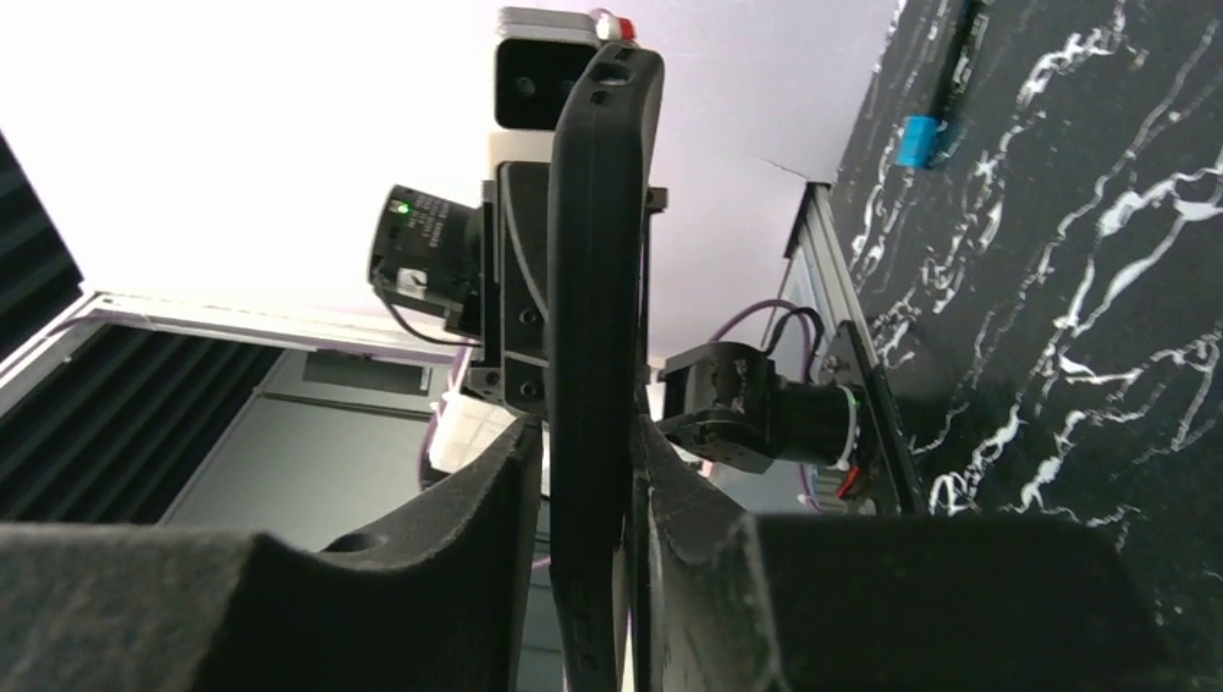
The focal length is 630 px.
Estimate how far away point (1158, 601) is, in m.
0.212
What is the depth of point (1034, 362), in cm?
29.1
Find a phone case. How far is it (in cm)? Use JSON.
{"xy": [592, 260], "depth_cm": 10.7}
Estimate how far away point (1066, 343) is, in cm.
27.1
